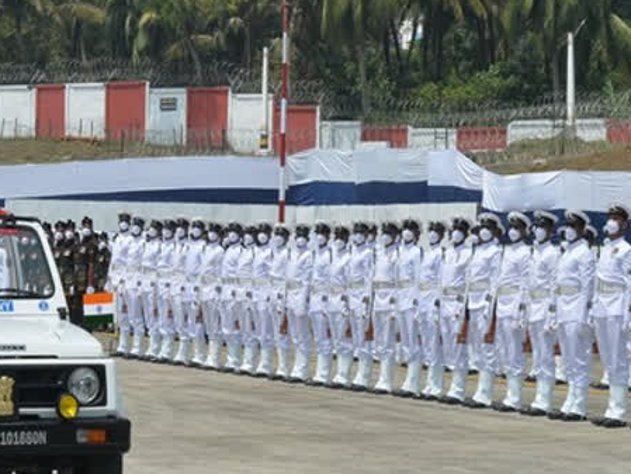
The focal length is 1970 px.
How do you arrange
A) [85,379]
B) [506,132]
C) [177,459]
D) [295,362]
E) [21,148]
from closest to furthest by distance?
1. [85,379]
2. [177,459]
3. [295,362]
4. [506,132]
5. [21,148]

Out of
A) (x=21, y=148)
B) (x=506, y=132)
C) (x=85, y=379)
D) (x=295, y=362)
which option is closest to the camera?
(x=85, y=379)

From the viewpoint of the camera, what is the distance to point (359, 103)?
73.5 meters

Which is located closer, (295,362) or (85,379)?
(85,379)

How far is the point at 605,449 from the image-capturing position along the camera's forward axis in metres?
17.3

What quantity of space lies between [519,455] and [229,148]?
162 ft

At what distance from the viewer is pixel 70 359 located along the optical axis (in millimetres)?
11791

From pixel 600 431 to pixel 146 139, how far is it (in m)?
48.7

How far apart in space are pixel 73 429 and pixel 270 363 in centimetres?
1637

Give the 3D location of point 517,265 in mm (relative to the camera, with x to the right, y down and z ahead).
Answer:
(2182, 303, 21412)

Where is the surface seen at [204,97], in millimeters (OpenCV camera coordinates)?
(-3821, -4791, 67889)

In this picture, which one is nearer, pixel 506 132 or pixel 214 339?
pixel 214 339

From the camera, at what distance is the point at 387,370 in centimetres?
2460

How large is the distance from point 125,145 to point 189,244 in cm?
3621

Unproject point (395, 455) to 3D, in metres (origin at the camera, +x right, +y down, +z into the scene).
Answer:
(0.67, 1.83, 16.61)

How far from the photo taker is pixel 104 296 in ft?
38.5

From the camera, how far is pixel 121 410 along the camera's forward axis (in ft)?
39.8

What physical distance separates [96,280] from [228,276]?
691 centimetres

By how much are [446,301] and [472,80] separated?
48341mm

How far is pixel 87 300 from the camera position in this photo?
11965mm

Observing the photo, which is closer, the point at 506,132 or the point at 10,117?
the point at 506,132

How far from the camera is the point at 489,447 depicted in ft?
56.8

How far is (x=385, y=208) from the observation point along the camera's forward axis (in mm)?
37075
